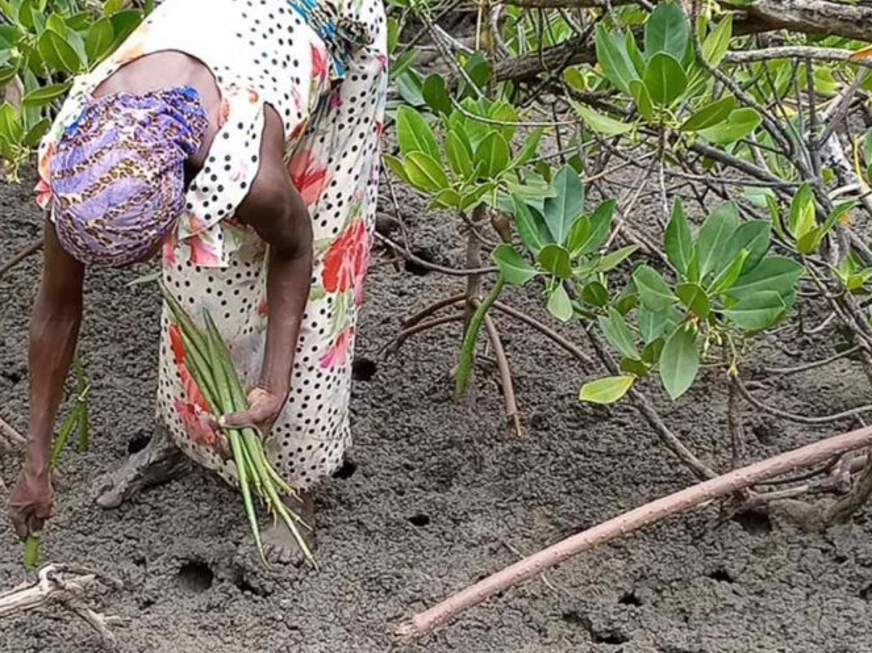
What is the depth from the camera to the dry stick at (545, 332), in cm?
283.0
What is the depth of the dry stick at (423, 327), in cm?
294.1
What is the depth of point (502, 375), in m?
2.721
